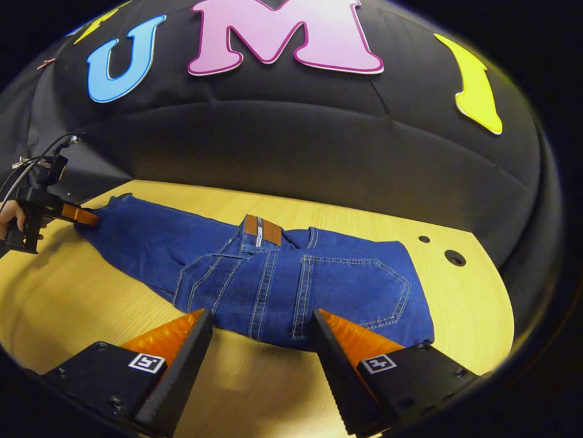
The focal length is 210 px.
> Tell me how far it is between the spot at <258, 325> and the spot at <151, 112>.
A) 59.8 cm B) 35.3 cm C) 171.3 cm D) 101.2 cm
A) 59.8 cm
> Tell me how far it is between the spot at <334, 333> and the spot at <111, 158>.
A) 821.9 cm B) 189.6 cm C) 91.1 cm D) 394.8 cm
C) 91.1 cm
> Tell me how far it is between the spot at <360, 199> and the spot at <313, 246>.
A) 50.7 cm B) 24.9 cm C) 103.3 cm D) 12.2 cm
B) 24.9 cm
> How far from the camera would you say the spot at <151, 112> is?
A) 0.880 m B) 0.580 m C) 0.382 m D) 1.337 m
C) 0.382 m
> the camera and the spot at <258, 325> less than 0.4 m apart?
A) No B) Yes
B) Yes
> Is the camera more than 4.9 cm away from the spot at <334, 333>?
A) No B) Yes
B) Yes
